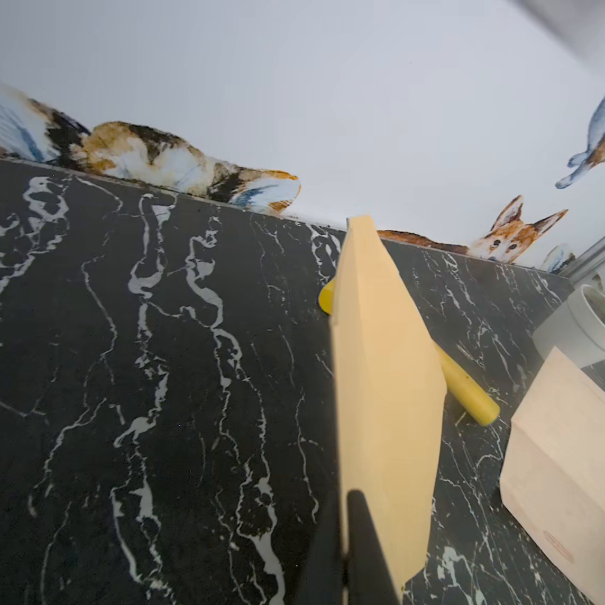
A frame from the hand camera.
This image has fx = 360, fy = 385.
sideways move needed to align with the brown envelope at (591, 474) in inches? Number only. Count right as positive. 10.1
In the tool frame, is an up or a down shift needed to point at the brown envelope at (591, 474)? down
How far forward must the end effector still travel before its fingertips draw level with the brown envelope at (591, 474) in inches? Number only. 7.7
